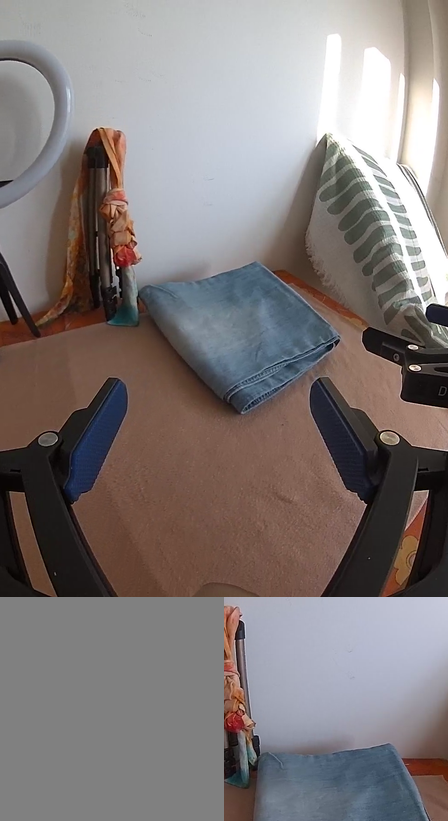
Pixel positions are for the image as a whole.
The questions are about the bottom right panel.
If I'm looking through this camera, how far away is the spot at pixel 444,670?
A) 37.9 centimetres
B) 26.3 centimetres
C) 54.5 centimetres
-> C
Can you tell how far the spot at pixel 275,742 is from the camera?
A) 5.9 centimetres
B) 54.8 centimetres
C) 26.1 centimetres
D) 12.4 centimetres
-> B
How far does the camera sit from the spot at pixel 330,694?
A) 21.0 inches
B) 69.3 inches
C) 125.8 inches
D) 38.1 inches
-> A
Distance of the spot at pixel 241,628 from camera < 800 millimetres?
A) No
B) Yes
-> B
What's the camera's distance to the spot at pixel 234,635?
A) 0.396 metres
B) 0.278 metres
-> A
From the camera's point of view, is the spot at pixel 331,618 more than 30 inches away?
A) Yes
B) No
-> B
